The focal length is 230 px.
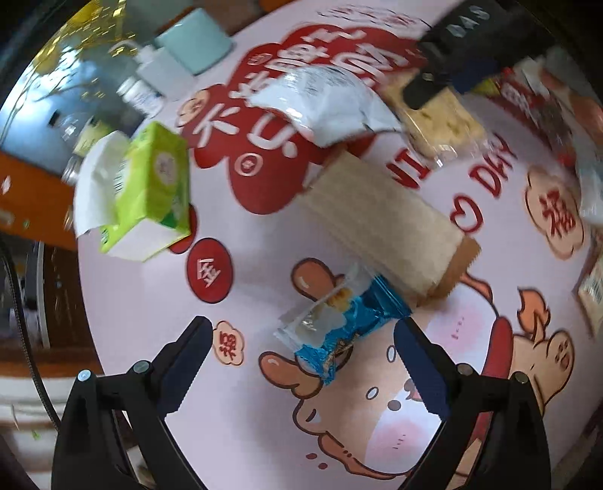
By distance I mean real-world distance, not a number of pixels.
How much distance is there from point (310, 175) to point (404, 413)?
0.657 ft

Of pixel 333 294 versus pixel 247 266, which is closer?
pixel 333 294

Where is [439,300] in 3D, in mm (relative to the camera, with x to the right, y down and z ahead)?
(94, 30, 135)

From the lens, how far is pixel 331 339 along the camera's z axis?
0.131 meters

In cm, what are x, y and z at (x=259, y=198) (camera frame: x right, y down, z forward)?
(-3.5, -5.0, 19.6)

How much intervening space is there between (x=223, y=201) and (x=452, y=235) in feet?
0.640

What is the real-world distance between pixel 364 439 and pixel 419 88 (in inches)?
9.81

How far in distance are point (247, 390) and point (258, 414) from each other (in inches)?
0.95

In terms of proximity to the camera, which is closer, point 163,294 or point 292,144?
point 292,144

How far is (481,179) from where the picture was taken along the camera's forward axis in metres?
0.136

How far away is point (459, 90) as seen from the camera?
0.123m

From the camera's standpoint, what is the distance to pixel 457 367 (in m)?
0.064

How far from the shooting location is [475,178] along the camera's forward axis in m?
0.138

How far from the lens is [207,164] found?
0.230 meters

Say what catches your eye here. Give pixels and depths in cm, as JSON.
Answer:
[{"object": "pink printed mat", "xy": [245, 395], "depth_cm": 16.7}, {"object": "tan wafer pack", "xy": [381, 222], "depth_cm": 14.5}, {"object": "green tissue pack", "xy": [150, 192], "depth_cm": 17.0}]

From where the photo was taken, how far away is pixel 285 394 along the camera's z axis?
6.19 inches

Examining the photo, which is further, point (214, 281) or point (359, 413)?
point (214, 281)

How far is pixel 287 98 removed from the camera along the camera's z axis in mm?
142
